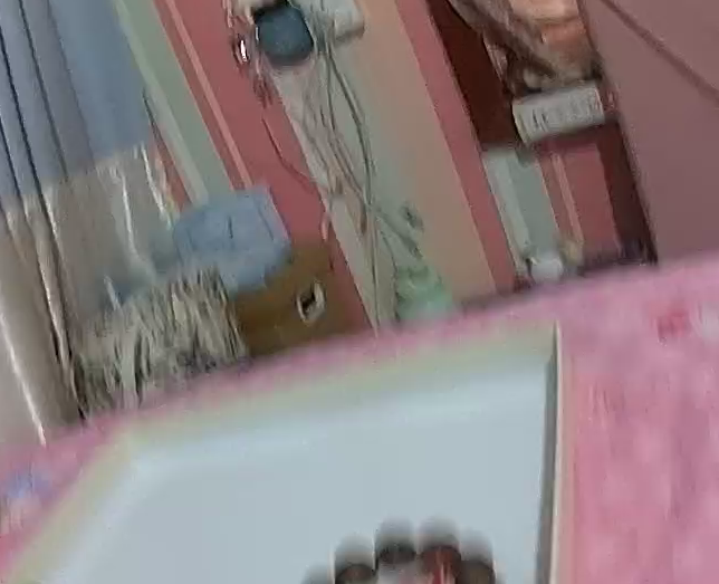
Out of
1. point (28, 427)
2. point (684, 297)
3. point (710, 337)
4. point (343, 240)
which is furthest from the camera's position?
point (343, 240)

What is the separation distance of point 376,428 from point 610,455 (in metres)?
0.16

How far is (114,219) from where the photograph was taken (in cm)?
118.9

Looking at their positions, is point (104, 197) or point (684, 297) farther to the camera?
point (104, 197)

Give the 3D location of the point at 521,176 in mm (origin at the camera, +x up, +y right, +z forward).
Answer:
(201, 268, 1139)

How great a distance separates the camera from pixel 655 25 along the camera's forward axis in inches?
35.79

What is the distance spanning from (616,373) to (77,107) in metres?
1.06

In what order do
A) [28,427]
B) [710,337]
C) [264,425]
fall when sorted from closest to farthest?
1. [710,337]
2. [264,425]
3. [28,427]

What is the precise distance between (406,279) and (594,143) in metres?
0.40

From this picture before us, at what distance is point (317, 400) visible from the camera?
1.444 ft

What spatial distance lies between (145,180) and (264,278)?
0.39 m

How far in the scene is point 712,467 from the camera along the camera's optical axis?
0.843ft

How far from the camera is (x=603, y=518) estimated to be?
10.39 inches

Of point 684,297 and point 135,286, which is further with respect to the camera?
point 135,286

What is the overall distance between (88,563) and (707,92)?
97.2 centimetres

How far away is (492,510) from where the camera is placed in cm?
30.3

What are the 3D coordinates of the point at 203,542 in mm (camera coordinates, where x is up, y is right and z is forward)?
(-140, -91, 370)

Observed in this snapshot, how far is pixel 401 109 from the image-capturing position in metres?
1.14

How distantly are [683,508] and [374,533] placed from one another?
14.8 centimetres

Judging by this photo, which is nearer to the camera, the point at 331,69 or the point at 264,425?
the point at 264,425

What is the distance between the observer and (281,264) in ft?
3.67

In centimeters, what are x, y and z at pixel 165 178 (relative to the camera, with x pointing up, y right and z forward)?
(22.9, -36.9, 128.6)

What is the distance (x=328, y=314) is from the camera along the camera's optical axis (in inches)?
47.18
